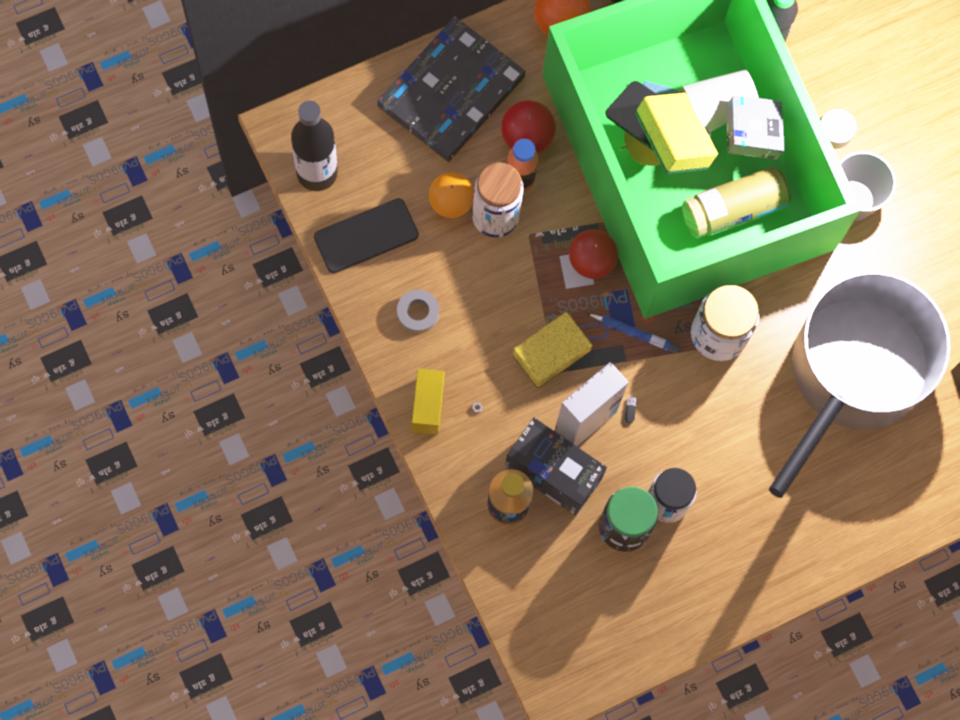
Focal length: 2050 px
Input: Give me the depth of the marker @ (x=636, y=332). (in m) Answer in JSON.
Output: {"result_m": 2.91}
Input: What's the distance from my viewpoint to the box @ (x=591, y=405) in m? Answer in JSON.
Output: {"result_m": 2.73}
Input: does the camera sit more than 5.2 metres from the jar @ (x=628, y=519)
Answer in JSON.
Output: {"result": false}
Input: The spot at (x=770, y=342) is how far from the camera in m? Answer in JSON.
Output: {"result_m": 2.93}
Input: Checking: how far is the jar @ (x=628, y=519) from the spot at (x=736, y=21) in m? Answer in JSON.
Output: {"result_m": 0.77}
